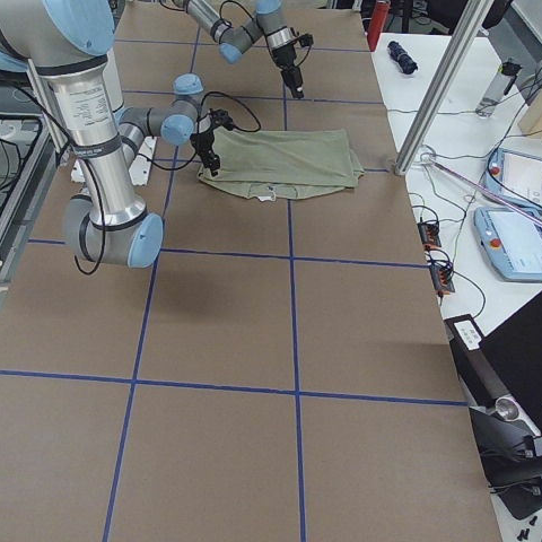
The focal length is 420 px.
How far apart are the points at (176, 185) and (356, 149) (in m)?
0.671
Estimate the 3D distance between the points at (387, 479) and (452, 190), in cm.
110.1
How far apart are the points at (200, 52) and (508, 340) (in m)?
1.648
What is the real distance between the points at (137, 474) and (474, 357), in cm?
89.7
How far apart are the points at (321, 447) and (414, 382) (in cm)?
29.5
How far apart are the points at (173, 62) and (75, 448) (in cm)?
160.7
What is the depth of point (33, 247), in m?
1.247
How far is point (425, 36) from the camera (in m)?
2.185
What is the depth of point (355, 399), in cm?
99.9
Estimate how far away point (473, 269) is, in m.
1.342
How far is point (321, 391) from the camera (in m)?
1.008
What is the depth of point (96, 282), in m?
1.185
